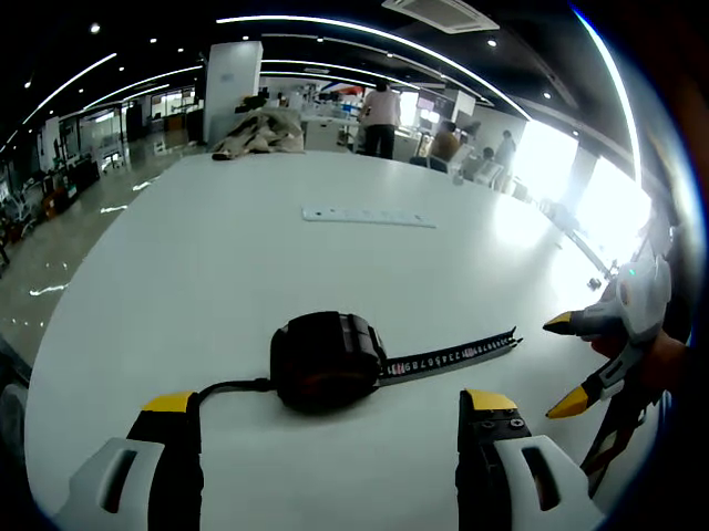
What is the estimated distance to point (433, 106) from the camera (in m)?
2.765

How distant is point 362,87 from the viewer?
453.0cm

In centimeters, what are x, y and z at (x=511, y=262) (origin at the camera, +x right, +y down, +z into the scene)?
(41.7, -4.5, 46.0)

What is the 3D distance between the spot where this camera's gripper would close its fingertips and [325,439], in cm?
9.1

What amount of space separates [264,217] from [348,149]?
3.223 meters

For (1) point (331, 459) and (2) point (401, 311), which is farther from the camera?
(2) point (401, 311)

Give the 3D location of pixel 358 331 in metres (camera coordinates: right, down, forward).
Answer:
(0.013, 0.035, 0.159)

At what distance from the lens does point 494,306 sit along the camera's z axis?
32.6 centimetres

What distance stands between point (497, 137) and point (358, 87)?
373.0 cm

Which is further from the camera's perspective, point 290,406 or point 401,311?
point 401,311

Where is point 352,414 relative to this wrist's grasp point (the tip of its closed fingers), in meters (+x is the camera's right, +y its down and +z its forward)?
(0.008, 0.061, 0.070)

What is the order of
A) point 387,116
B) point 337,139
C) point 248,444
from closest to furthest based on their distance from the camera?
point 248,444
point 387,116
point 337,139

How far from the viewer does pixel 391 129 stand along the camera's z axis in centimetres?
246.8

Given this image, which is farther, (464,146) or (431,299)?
(464,146)

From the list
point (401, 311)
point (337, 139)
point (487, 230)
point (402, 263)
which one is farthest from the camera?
point (337, 139)

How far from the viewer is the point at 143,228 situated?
1.072ft

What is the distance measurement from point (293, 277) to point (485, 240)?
494 mm

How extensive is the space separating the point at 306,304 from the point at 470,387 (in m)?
0.215

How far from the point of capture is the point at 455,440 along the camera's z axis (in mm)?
170

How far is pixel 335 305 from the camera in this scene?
0.276 metres

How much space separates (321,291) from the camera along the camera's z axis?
290mm

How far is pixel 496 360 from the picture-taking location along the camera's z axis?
0.248m

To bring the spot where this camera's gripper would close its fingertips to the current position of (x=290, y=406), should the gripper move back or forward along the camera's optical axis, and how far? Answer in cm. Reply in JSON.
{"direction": "forward", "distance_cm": 6.6}

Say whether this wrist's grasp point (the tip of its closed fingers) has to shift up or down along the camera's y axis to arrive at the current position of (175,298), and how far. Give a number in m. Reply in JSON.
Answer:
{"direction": "up", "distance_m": 0.037}

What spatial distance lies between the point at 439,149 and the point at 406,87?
182.0cm

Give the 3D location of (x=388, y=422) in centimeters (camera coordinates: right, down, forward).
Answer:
(4.4, 12.9, 18.3)

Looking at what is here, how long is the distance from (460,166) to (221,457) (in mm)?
3647
